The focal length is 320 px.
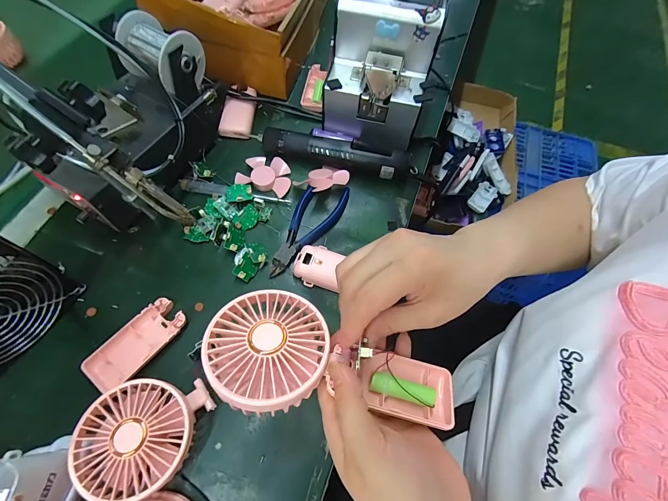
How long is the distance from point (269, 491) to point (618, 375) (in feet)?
0.93

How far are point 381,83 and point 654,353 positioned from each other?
35.4 centimetres

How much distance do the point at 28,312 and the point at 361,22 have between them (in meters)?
0.46

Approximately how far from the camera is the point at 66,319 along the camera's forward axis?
33.0cm

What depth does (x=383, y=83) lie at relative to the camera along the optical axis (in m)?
0.39

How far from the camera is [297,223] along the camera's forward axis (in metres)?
0.39

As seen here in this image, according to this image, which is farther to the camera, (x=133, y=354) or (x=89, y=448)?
(x=133, y=354)

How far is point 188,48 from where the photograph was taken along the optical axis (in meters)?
0.34

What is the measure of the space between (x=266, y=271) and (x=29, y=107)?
0.23m

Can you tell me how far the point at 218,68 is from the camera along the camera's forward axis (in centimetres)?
47.1

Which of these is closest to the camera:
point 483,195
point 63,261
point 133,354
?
point 133,354

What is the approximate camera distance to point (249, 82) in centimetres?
48.5

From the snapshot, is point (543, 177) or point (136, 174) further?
point (543, 177)

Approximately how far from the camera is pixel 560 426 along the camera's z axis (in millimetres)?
207

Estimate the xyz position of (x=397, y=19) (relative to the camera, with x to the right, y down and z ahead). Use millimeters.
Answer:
(72, -262, 366)

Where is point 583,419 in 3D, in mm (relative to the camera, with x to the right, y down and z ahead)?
(157, 107, 200)

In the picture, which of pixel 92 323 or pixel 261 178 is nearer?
pixel 92 323

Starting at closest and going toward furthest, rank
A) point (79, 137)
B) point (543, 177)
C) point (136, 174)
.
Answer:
point (79, 137) < point (136, 174) < point (543, 177)

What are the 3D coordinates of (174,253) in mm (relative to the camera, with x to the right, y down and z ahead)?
(-187, 4, 371)

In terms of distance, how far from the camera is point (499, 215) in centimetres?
32.0

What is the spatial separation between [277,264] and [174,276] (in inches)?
4.60

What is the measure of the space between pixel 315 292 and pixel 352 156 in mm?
187

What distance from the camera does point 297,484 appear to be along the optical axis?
282mm
